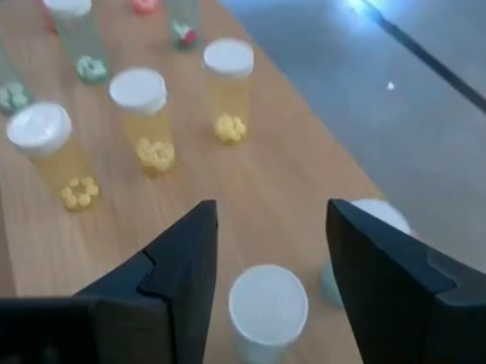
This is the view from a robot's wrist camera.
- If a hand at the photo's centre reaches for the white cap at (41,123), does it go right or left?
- left
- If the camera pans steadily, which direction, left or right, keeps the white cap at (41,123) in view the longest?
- left
